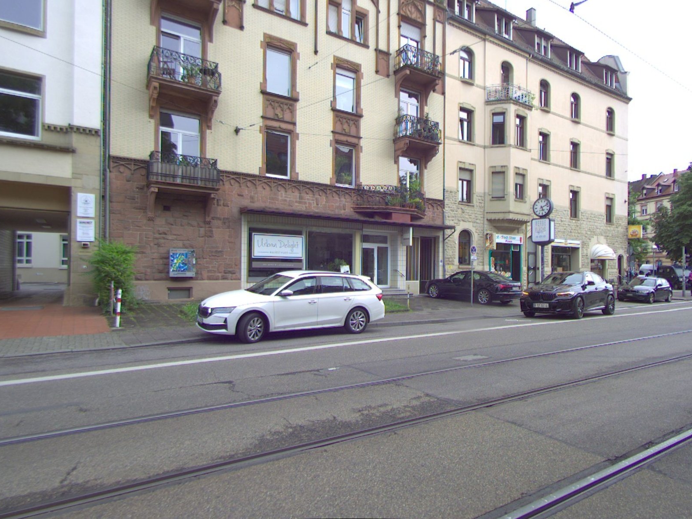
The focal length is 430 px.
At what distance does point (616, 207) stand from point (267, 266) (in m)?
29.4

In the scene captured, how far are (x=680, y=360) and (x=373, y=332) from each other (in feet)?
18.8

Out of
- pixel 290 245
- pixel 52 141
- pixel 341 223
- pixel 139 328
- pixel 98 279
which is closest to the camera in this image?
pixel 139 328

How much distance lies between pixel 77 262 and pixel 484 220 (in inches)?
816

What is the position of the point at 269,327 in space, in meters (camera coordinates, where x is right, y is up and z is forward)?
(-1.68, -1.44, 9.37)

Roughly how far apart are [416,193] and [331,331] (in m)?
13.9

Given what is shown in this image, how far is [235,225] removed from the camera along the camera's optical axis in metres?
17.5

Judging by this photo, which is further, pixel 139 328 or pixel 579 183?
pixel 579 183

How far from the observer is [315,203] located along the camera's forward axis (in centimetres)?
1958

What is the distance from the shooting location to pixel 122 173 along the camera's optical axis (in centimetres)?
1543

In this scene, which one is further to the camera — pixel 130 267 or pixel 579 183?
pixel 579 183

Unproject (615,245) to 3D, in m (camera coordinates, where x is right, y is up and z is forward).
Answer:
(22.01, 1.10, 34.39)

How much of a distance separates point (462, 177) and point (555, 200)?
30.8 feet

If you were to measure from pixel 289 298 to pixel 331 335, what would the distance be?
126 cm

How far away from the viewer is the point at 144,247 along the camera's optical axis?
1576 centimetres

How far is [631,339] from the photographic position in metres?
9.02

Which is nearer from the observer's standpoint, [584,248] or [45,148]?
[45,148]

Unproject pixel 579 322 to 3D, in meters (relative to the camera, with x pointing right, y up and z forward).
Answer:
(6.72, -1.75, 12.08)

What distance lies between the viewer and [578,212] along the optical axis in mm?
31427

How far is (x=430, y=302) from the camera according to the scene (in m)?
17.6

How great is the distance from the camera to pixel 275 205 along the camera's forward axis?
60.7 ft

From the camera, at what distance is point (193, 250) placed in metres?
16.7

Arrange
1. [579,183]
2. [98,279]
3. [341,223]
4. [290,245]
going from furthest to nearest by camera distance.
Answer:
[579,183], [341,223], [290,245], [98,279]
